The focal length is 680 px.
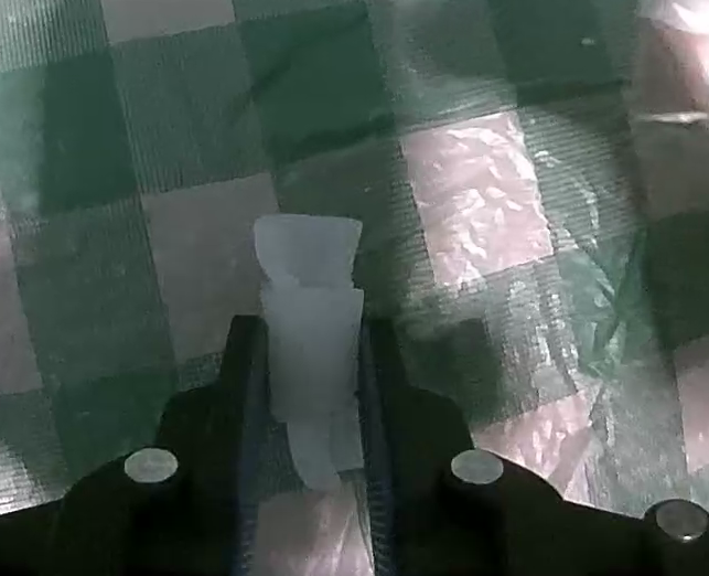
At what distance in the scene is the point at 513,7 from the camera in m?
0.147

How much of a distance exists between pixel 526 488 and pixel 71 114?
0.113 meters

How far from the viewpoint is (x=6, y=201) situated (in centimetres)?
12.8

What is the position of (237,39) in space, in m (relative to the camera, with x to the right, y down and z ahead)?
(-0.025, -0.053, 0.136)

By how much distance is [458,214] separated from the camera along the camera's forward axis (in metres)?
0.149

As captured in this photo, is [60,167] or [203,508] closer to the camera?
[203,508]

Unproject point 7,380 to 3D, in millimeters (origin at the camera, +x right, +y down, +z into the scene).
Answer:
(-72, 22, 129)

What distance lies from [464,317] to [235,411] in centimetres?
7.1

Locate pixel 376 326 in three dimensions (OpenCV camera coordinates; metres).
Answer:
(0.004, 0.007, 0.119)

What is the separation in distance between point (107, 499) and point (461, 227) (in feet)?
0.328

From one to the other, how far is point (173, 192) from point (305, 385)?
0.161 feet

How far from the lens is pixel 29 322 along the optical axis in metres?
0.130

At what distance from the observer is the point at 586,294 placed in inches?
6.11

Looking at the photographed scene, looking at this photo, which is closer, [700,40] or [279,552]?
[700,40]

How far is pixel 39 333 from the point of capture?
13.1cm

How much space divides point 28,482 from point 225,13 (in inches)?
4.39

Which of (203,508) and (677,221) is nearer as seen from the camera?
(203,508)

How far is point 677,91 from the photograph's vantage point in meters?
0.063

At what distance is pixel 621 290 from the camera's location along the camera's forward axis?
15.7 centimetres

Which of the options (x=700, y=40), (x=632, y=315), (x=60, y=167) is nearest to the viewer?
(x=700, y=40)

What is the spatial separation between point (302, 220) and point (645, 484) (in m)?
0.112

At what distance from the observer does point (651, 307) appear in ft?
0.519

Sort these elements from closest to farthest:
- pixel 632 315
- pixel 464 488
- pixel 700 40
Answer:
pixel 700 40 → pixel 464 488 → pixel 632 315
